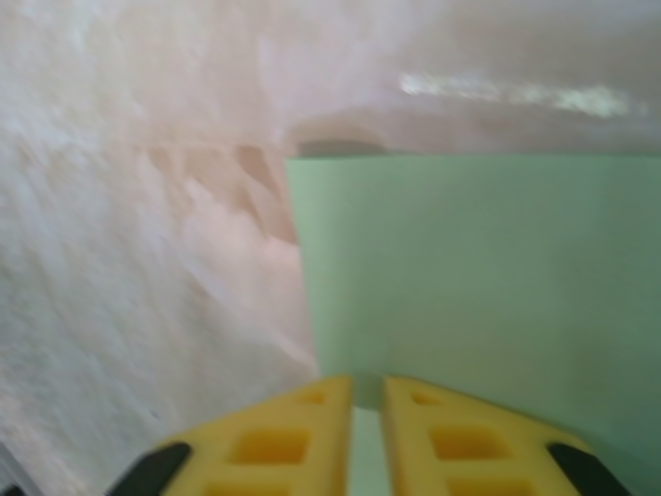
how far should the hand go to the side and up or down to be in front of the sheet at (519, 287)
right 0.022 metres and up 0.034 metres

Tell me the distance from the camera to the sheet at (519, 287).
0.068 metres

